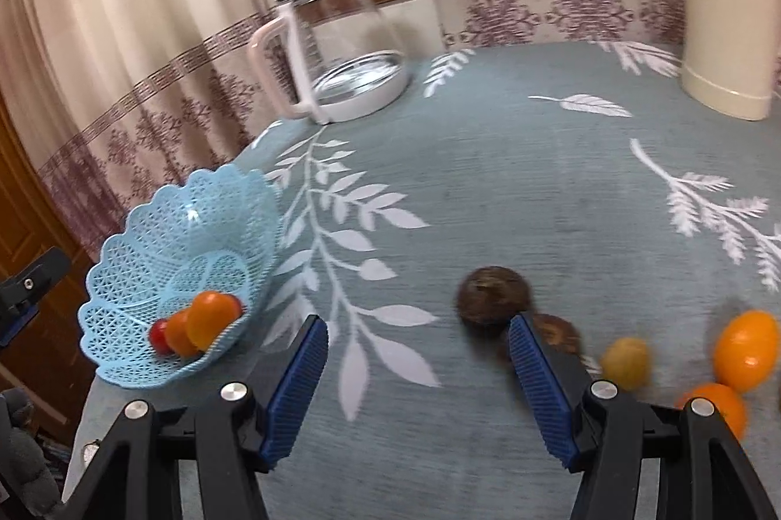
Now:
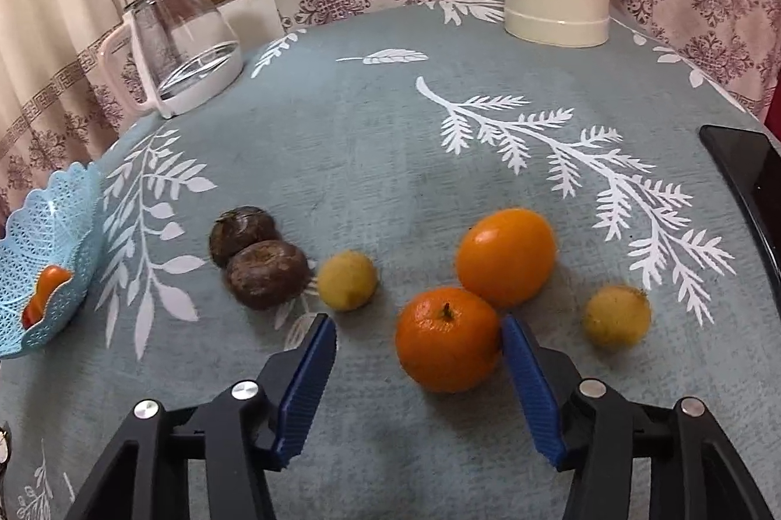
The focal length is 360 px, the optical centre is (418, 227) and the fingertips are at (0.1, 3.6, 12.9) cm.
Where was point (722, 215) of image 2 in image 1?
out of view
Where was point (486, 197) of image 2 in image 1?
[717, 287]
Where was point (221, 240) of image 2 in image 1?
[484, 306]
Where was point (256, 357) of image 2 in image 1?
[527, 433]
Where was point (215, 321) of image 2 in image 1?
[466, 391]
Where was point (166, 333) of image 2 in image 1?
[393, 396]
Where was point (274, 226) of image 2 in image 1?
[528, 293]
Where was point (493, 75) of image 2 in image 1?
[697, 149]
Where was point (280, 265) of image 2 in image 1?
[566, 346]
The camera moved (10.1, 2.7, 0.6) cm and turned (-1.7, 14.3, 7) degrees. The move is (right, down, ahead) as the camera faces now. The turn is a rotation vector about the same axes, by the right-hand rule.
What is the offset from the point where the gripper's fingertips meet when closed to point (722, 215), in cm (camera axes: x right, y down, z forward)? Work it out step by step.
In image 1: out of view, so can't triangulate
Depth by eye ≈ 15.4 cm
Right of the camera ≈ 17.7 cm
Down from the camera ≈ -0.7 cm
From the fingertips = (right, down, depth) - fingertips = (17.7, -0.7, 15.4) - (0.1, 3.6, 12.9) = (17.6, -4.3, 2.5) cm
Would closing now pinch that exact spot? no
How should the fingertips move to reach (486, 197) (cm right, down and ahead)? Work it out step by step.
In image 1: (717, 287)
Lens distortion: too large to triangulate
Depth by eye ≈ 19.3 cm
Right of the camera = (x - centre x) · depth / focal length = (486 - 418) · 19.3 / 360 = 3.6 cm
Down from the camera = (y - centre y) · depth / focal length = (197 - 227) · 19.3 / 360 = -1.6 cm
From the fingertips = (right, down, depth) - fingertips = (3.6, -1.6, 19.3) - (0.1, 3.6, 12.9) = (3.5, -5.2, 6.4) cm
Would closing now pinch that exact spot? no
